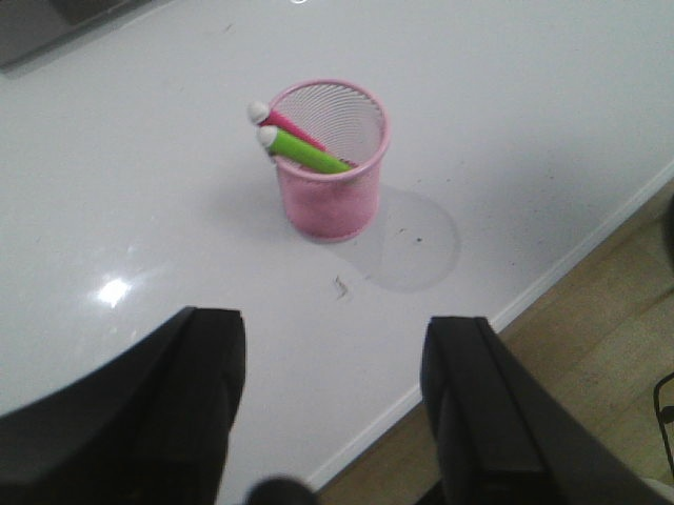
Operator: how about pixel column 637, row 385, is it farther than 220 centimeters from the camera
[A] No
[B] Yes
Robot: A
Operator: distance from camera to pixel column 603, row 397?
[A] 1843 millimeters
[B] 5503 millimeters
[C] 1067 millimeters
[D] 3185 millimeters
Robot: C
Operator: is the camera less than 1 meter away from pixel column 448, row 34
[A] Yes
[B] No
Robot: A
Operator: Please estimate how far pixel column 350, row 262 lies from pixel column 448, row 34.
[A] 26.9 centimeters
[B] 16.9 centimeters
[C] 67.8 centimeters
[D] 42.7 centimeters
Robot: A
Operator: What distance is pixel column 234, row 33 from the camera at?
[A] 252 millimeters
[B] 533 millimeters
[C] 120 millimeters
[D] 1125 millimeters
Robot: B
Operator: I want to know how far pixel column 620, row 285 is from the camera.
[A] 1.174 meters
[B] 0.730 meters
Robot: A
